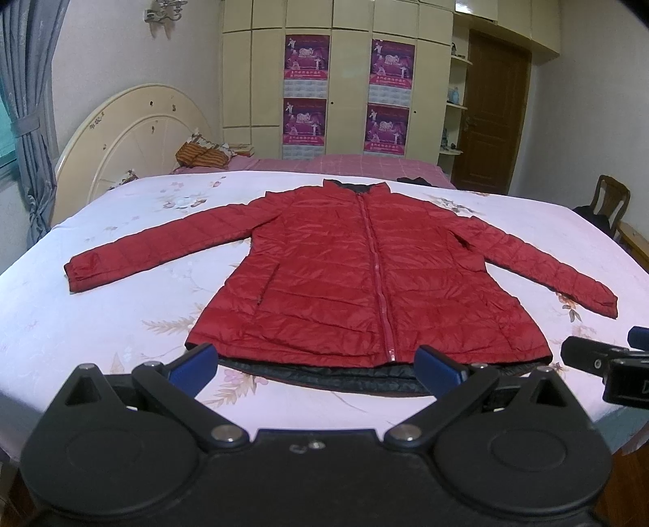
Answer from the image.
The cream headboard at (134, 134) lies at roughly 1.370 meters from the camera.
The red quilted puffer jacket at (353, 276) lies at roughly 0.486 meters from the camera.
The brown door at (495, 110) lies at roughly 2.799 meters from the camera.
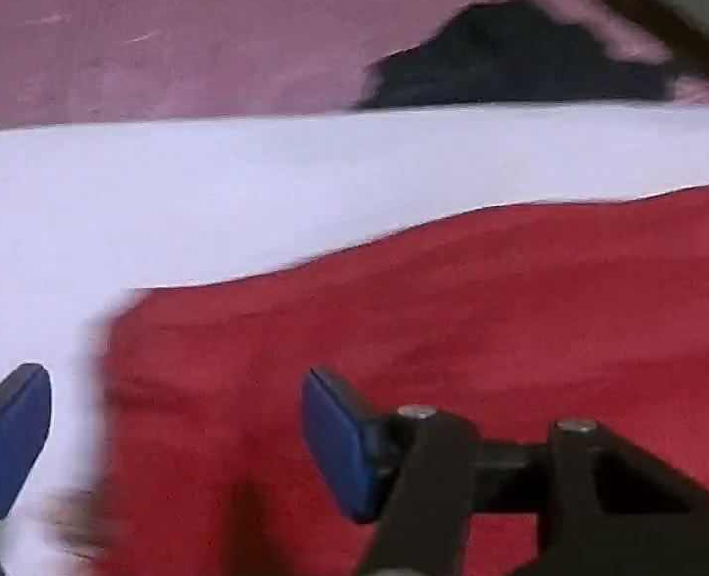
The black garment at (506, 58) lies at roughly 1.044 meters from the camera.
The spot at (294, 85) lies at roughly 1.028 meters from the camera.
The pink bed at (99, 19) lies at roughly 1.230 meters from the camera.
